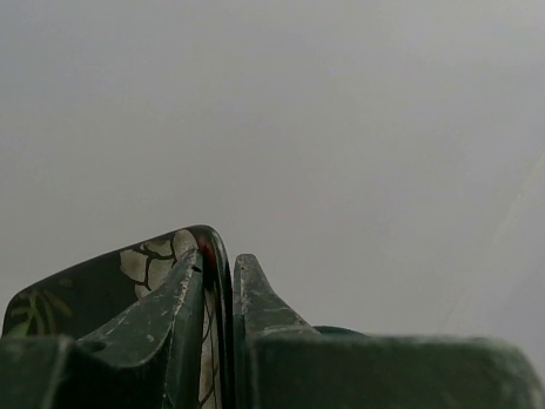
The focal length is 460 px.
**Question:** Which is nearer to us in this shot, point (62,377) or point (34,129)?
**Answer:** Point (62,377)

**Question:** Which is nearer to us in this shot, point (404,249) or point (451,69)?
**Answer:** Point (451,69)

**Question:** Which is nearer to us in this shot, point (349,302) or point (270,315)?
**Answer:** Point (270,315)

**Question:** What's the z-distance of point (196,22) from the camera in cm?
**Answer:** 36.1 centimetres

